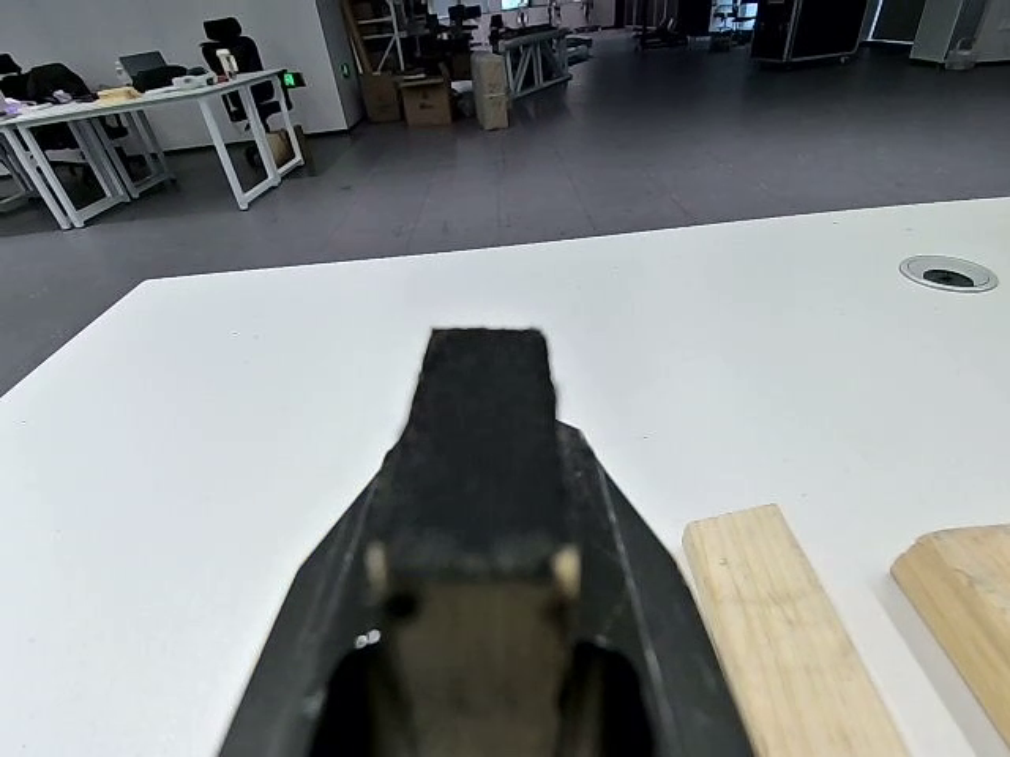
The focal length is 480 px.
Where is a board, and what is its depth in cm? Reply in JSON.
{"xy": [805, 693], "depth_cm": 14.5}
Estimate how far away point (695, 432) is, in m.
0.26
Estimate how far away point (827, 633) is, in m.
0.15
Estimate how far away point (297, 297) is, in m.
0.44
